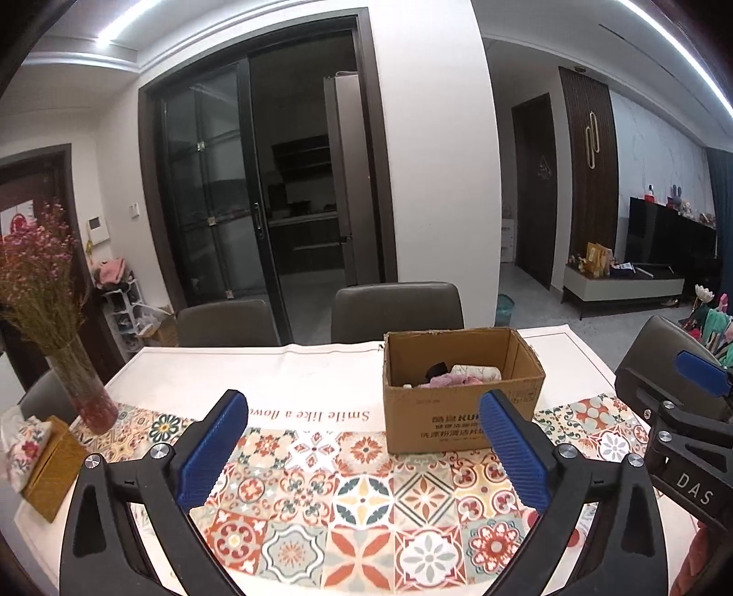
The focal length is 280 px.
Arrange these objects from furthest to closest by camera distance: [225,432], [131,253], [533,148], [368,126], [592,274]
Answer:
[533,148] → [592,274] → [131,253] → [368,126] → [225,432]

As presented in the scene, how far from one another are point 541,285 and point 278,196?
342.8 cm

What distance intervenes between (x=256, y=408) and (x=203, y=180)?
153.7cm

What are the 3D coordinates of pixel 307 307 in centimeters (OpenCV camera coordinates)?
(-54.1, -3.8, 270.1)

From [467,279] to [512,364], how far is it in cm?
113.2

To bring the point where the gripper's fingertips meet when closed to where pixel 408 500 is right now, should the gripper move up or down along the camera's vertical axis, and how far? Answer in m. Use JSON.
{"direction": "down", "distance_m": 0.238}

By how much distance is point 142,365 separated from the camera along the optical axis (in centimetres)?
71.5

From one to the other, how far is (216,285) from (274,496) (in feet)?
5.551

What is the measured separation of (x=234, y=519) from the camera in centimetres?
31.0

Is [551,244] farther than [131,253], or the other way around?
[551,244]

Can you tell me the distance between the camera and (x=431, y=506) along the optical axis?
0.323 meters

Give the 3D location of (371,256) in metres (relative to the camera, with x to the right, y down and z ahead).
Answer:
(0.048, -0.319, 1.606)

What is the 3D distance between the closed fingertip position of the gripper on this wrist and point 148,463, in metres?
0.098

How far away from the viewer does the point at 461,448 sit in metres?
0.396

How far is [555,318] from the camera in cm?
203.2

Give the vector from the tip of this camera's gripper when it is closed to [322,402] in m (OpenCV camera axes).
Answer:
(-0.083, 0.151, 0.421)

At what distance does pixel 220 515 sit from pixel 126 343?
81.11 inches

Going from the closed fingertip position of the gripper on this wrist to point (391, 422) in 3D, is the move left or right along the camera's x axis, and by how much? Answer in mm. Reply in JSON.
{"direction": "right", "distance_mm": 40}

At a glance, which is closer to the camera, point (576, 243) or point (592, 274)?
point (592, 274)

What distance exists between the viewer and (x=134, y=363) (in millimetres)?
729

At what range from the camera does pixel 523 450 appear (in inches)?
2.80

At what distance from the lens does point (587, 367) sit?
51.2 centimetres

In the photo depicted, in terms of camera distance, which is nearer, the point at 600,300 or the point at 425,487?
the point at 425,487

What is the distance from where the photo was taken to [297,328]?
2.339 meters

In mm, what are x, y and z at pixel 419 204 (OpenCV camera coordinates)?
(284, -542, 1338)

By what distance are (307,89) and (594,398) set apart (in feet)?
12.719

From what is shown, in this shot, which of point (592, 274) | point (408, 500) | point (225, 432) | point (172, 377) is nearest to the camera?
point (225, 432)
